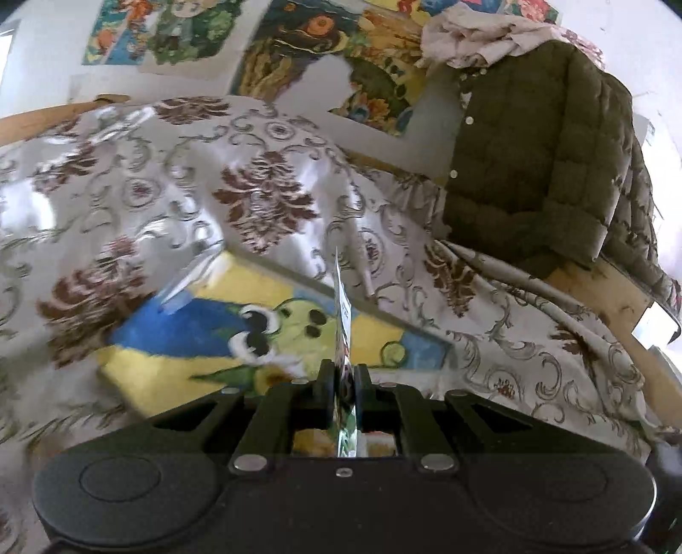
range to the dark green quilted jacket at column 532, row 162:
534 mm
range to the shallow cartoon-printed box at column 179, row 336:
312 mm
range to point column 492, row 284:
565 mm
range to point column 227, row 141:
480 mm
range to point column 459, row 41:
601 mm
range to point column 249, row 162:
474 mm
